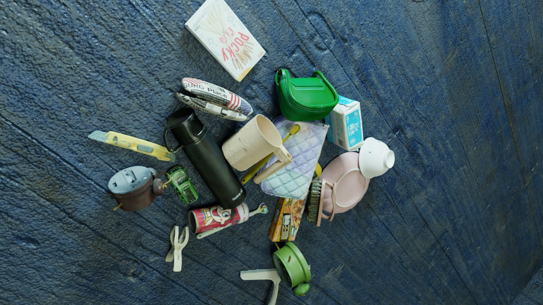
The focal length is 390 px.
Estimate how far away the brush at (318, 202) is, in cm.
102.6
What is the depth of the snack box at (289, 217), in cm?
103.7
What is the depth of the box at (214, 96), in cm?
78.3
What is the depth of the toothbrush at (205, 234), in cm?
95.4
